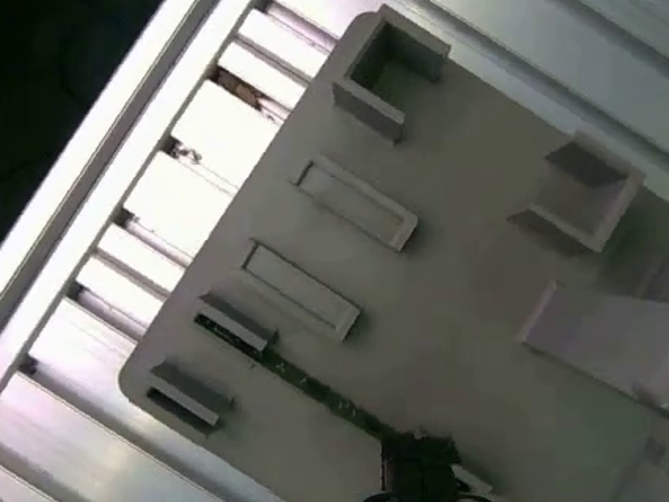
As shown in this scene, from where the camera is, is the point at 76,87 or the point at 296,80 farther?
the point at 76,87

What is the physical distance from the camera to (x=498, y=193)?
0.277 metres

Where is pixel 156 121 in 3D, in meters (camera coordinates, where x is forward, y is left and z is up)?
(0.291, 0.082, 0.060)

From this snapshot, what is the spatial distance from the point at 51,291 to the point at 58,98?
3.028ft

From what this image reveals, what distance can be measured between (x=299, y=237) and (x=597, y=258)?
136 mm

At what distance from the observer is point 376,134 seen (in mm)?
279

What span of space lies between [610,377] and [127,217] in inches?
8.69

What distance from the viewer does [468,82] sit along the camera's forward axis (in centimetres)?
27.9

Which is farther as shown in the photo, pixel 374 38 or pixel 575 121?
pixel 575 121

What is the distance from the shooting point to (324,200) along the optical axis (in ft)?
0.895

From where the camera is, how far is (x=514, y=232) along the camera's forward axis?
27.7cm

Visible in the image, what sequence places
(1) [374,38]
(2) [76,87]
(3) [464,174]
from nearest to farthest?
(1) [374,38], (3) [464,174], (2) [76,87]

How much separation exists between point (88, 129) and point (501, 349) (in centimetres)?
21.4

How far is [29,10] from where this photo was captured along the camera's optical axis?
1.102 metres

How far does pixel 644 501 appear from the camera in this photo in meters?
0.283

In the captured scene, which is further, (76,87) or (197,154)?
(76,87)

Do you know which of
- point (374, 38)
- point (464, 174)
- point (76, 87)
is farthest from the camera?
point (76, 87)

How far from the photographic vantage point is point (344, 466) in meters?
0.281

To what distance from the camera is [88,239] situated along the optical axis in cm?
29.3

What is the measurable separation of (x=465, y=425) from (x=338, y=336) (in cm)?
7.1

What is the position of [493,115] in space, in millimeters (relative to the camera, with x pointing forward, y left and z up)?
(278, -73, 62)

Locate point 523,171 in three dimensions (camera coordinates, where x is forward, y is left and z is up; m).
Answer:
(0.277, -0.086, 0.036)

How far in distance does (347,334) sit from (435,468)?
0.434ft
